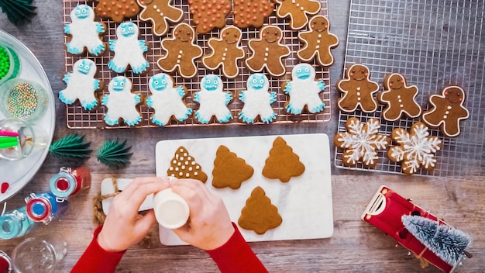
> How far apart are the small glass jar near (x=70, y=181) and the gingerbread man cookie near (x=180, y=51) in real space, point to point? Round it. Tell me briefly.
Just about 0.28 metres.
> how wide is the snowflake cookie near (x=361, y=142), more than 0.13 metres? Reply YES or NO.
NO
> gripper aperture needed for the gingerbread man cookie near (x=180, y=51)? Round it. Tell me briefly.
The gingerbread man cookie near (x=180, y=51): about 0.07 metres.
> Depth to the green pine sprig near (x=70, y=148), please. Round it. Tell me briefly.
Estimated at 1.14 metres.
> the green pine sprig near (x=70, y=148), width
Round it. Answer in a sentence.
I'd say 0.04 metres.
